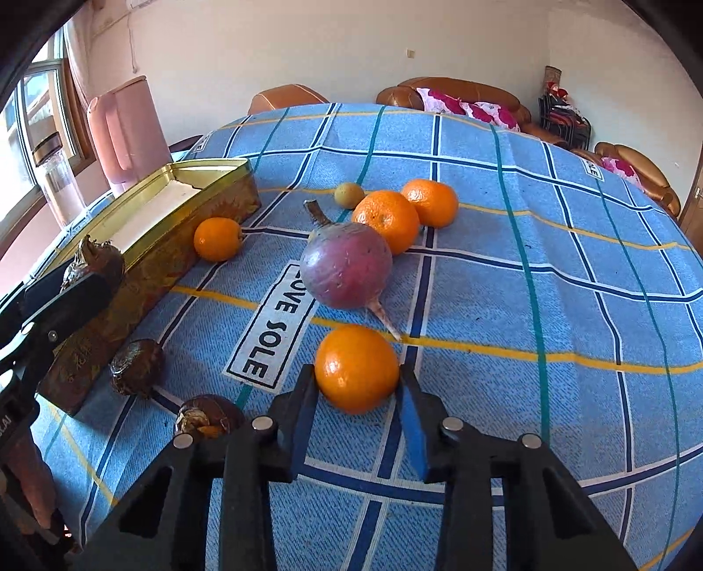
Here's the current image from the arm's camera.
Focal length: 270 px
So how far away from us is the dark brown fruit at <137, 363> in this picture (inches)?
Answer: 4
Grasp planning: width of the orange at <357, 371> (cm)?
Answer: 3
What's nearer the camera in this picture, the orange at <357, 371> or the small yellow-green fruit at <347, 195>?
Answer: orange
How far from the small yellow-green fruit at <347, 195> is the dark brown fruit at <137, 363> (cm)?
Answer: 21
